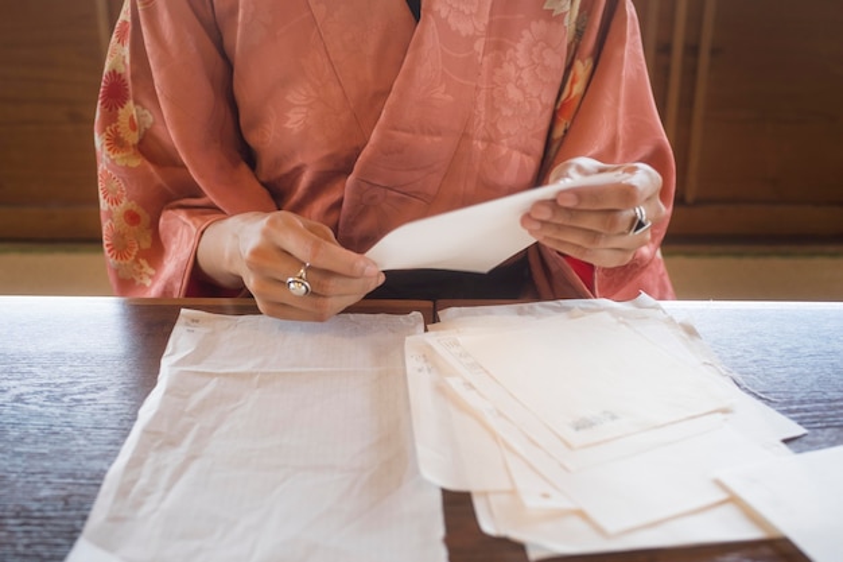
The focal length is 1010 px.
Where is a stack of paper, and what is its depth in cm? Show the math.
Position in the image: (586, 426)
Endpoints: (408, 380), (788, 453)
Apparent span = √((788 − 408)² + (453 − 380)²) = 387 px
Physical span ≈ 28.0 cm
Depth = focal length × physical span / apparent span = 1010 × 28.0 / 387 = 73.1 cm
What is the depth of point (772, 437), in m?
0.726
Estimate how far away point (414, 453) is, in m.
0.711
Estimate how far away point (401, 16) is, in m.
0.998
